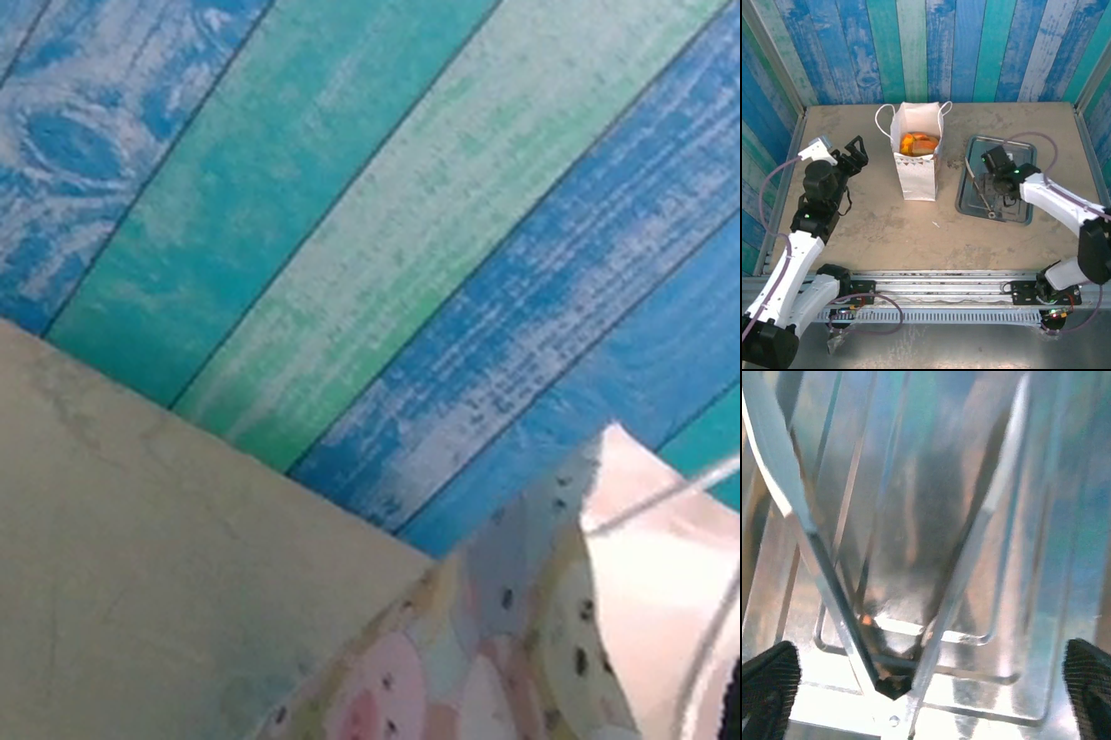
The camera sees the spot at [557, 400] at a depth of 659 mm.
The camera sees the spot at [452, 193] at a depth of 574 mm.
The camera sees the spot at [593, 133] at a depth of 559 mm.
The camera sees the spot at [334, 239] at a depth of 583 mm.
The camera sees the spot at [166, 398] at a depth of 636 mm.
